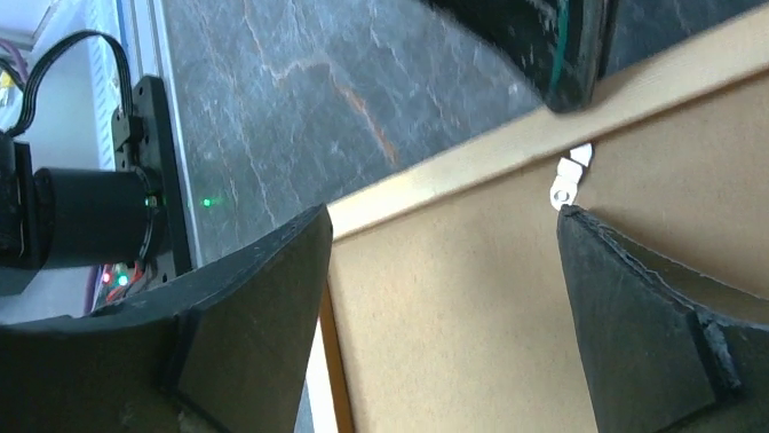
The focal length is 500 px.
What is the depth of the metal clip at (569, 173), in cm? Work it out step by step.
Actual size ≈ 2.2 cm
Endpoints: (555, 208), (581, 146)
Size in the image = sqrt((581 - 555)^2 + (208 - 146)^2) = 67 px
Depth = focal length * actual size / size in the image = 500 * 2.2 / 67 = 16.4 cm
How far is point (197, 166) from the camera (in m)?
0.321
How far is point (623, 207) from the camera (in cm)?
14.8
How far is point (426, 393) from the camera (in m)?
0.185
